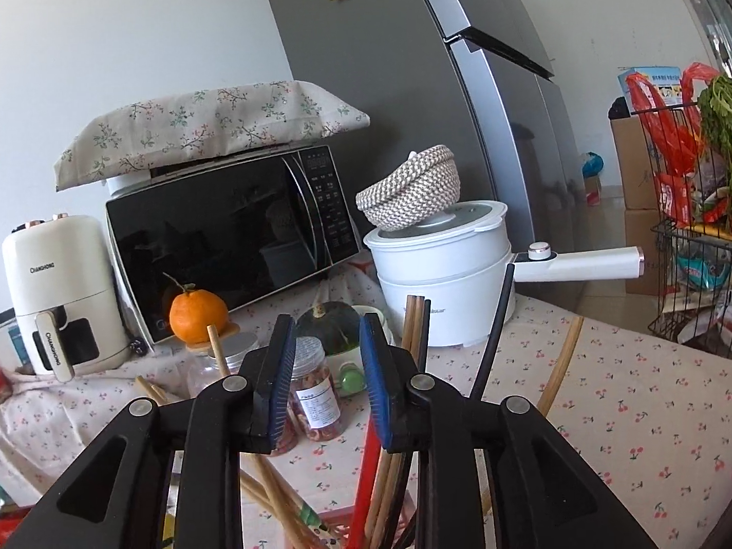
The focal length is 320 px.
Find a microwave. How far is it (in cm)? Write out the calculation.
Location: (235, 231)
Opposite edges: (205, 162), (254, 301)
Apparent size = √((254 - 205)² + (301 - 162)²) = 147 px
Physical size ≈ 25.8 cm
Depth = focal length × physical size / apparent size = 320 × 25.8 / 147 = 56.2 cm
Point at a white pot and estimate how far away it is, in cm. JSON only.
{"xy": [446, 272], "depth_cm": 39.1}
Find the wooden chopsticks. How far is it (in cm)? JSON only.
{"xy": [271, 493], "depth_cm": 12.1}
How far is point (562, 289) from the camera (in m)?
0.680
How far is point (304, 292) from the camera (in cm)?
64.5
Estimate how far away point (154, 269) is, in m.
0.443
